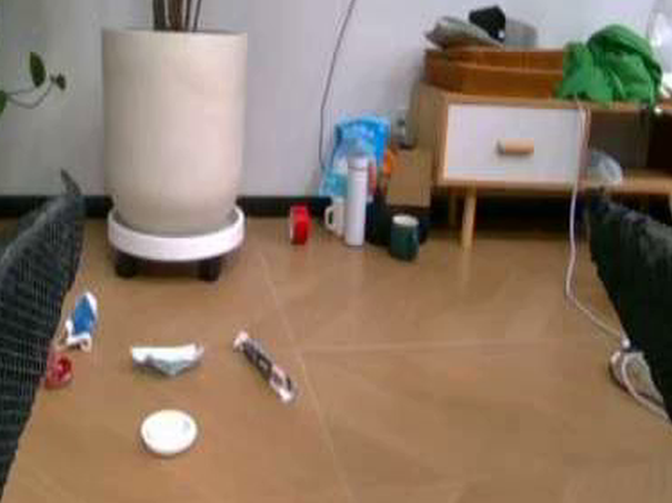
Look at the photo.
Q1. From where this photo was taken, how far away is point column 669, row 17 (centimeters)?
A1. 231.5 cm.

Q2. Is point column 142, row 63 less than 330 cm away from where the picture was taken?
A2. Yes.

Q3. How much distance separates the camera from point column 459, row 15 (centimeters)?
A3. 212.1 cm.

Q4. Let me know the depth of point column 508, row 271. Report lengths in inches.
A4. 72.4 in.

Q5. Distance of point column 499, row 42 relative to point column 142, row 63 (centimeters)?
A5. 114.1 cm.

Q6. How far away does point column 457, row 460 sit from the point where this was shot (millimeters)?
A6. 1050 mm.

